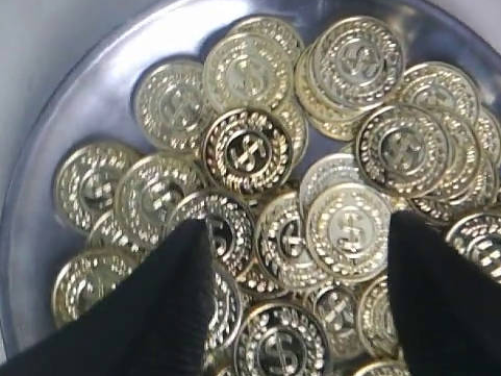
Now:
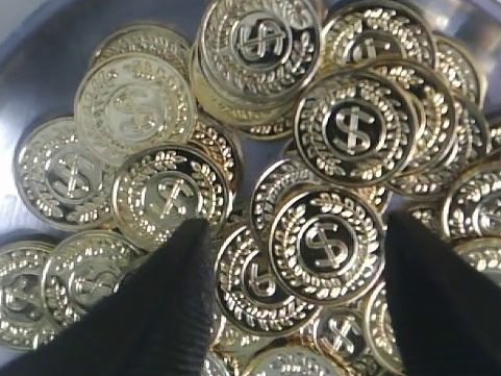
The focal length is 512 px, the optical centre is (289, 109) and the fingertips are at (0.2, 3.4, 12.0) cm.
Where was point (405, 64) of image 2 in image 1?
[455, 116]
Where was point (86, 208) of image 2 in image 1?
[179, 136]
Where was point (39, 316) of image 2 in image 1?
[106, 208]
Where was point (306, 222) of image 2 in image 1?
[341, 208]
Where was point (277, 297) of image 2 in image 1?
[300, 258]
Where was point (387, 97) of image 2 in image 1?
[435, 135]
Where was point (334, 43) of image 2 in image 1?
[409, 84]
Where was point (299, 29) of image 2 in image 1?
[390, 64]
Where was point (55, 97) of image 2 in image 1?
[195, 44]
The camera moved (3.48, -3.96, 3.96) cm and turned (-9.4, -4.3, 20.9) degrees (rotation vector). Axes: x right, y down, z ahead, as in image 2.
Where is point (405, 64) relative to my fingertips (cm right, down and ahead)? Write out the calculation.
Same point in image 1: (455, 116)
Lens distortion: small
With the camera's turn undone = (455, 116) rotated by (9.4, 4.3, -20.9) degrees = (477, -38)
Disparity in y = -38 − 64 = -102 px
Pixels from centre = -38 − 109 = -147 px
Depth = (focal length × move down − pixels from centre × move ahead) / disparity = (512 × (-3.96) − (-147) × 3.96) / (-102) = (-2027.52 − (-582.12)) / (-102) = -1445.4 / (-102) = 14.2 cm
Right of the camera = (x − centre x) × depth / focal length = (405 − 289) × 14.2 / 512 = 3.2 cm
Down from the camera = (y − centre y) × depth / focal length = (64 − 109) × 14.2 / 512 = -1.2 cm
Offset = (right, down, depth) − fingertips = (3.2, -1.2, 14.2) − (0.2, 3.4, 12.0) = (3.0, -4.6, 2.2) cm
Would the fingertips close on that exact spot? no
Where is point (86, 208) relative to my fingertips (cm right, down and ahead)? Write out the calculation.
Same point in image 1: (179, 136)
Lens distortion: small
With the camera's turn undone = (179, 136) rotated by (9.4, 4.3, -20.9) degrees = (219, 84)
Disparity in x = 219 − 86 = 133 px
Pixels from centre = 219 − 289 = -70 px
Depth = (focal length × move right − pixels from centre × move ahead) / disparity = (512 × 3.48 − (-70) × 3.96) / 133 = (1781.76 − (-277.2)) / 133 = 2058.96 / 133 = 15.5 cm
Right of the camera = (x − centre x) × depth / focal length = (86 − 289) × 15.5 / 512 = -6.1 cm
Down from the camera = (y − centre y) × depth / focal length = (208 − 109) × 15.5 / 512 = 3.0 cm
Offset = (right, down, depth) − fingertips = (-6.1, 3.0, 15.5) − (0.2, 3.4, 12.0) = (-6.3, -0.4, 3.5) cm
Would the fingertips close on that exact spot? no
